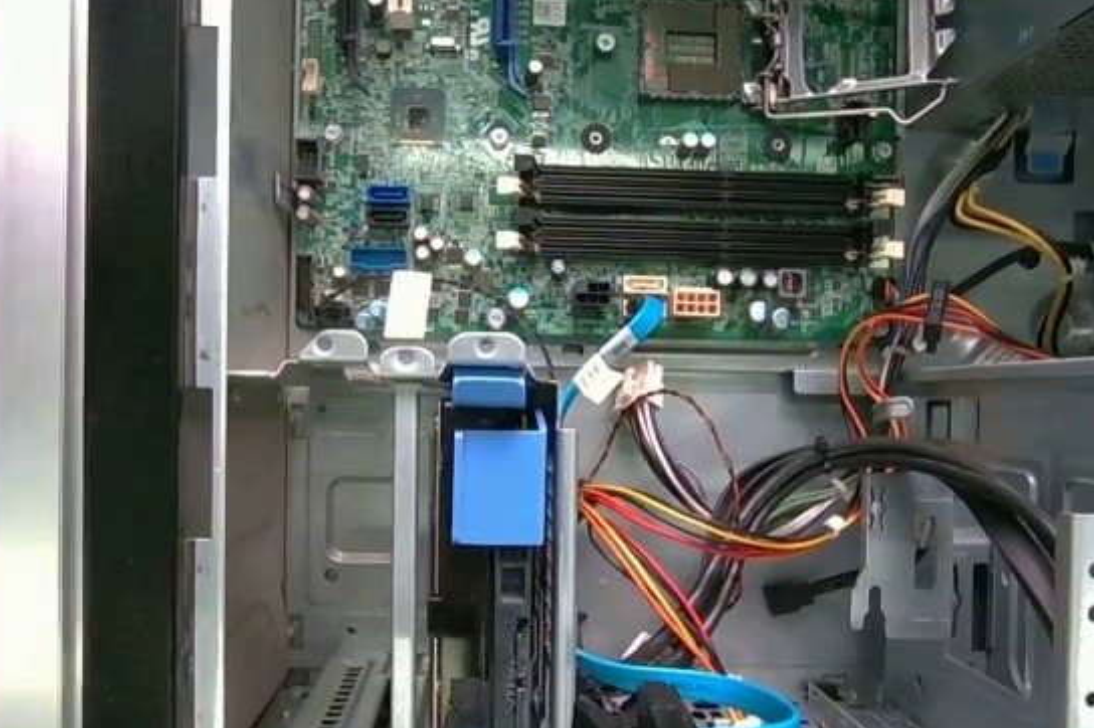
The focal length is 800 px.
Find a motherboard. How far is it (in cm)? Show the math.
Location: (533, 125)
Endpoints: (297, 124), (896, 129)
Span in the image = sqrt((896 - 297)^2 + (129 - 124)^2) = 599 px
Actual span ≈ 24.2 cm
Distance from the camera = focal length * actual span / span in the image = 800 * 24.2 / 599 = 32.3 cm
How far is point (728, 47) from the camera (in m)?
0.32
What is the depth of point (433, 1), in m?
0.32
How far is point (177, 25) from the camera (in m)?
0.16
